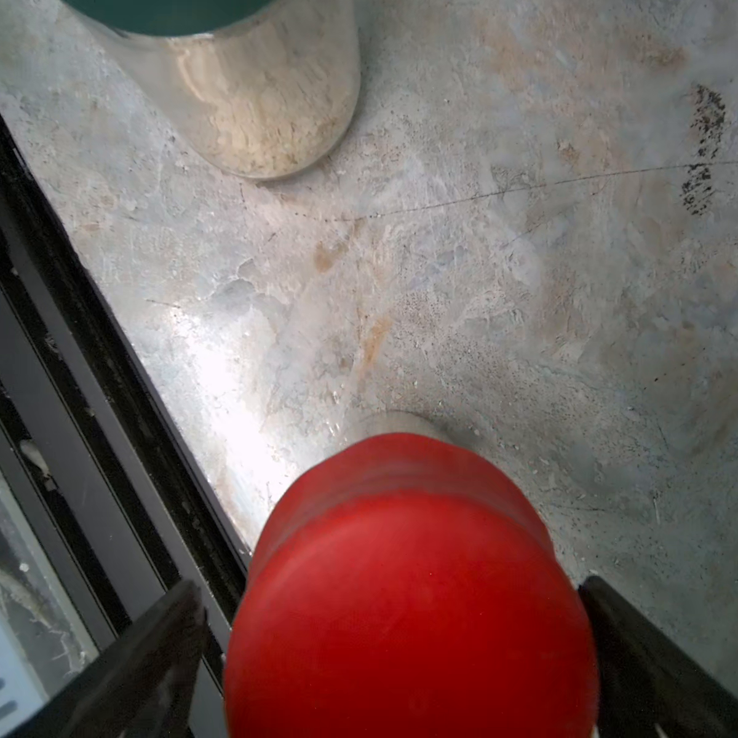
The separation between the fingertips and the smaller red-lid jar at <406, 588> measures 3 cm.
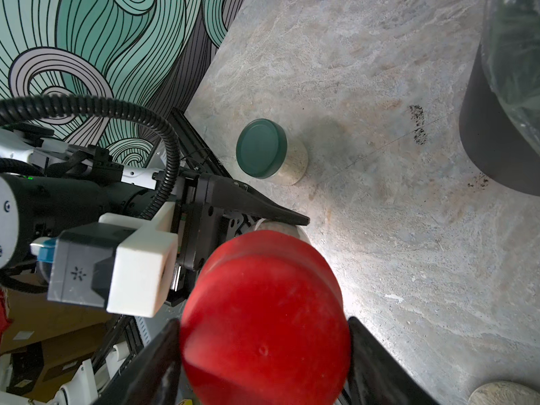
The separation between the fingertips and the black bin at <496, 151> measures 27 cm.
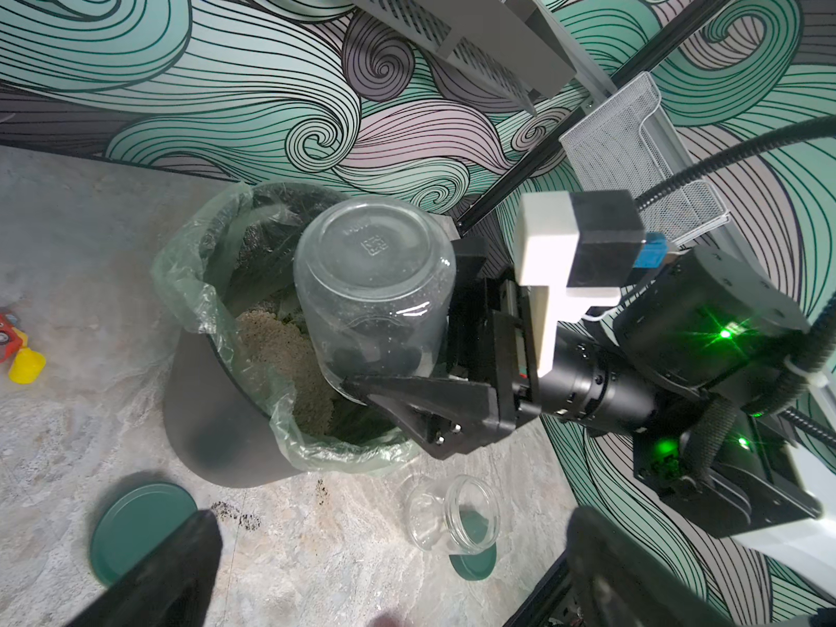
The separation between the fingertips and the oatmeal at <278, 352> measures 33 cm.
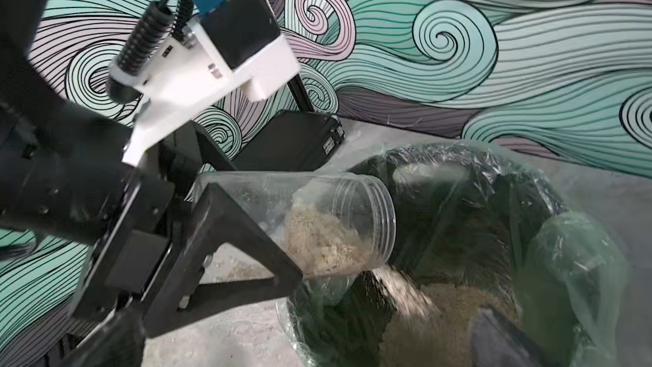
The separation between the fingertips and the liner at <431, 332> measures 36 cm.
